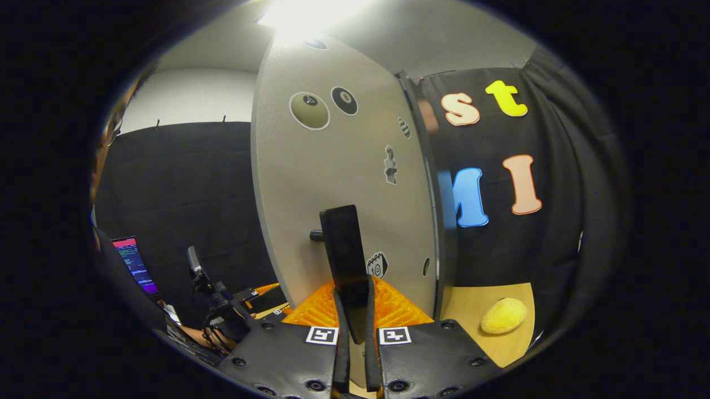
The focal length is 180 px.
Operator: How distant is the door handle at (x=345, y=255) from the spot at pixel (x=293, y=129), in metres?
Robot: 0.116 m
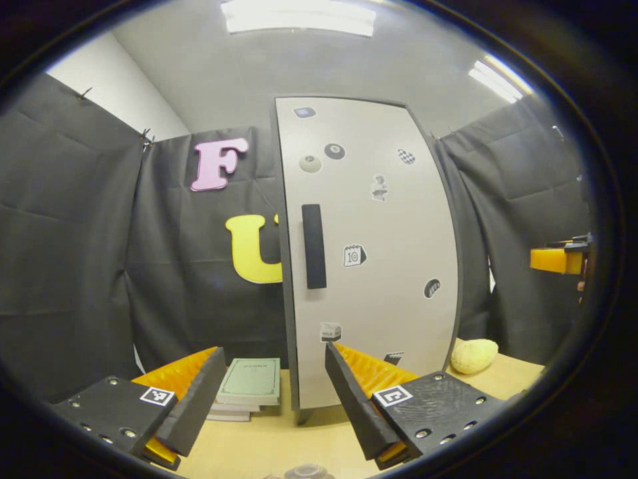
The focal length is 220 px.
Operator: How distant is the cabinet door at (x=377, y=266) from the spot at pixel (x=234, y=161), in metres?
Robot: 0.901 m
